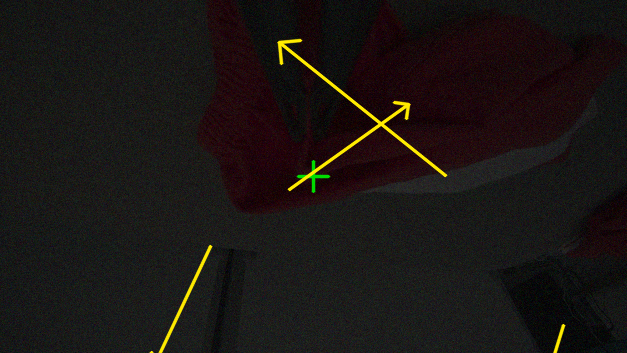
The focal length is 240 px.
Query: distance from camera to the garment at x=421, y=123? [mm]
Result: 108
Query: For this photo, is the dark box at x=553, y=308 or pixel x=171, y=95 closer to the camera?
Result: pixel x=171, y=95
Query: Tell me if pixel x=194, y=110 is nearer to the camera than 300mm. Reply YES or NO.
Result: YES.
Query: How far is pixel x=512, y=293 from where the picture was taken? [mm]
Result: 1839
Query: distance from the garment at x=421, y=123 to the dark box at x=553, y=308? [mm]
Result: 2366
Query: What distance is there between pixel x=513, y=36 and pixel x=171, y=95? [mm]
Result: 194
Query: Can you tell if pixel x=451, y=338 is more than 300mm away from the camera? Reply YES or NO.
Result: YES.
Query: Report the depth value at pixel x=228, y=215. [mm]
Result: 255
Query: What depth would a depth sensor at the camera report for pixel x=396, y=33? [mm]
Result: 125
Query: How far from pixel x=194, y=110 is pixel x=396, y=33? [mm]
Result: 135
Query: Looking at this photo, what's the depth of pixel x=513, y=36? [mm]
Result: 112
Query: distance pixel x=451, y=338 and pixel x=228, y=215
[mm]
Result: 800
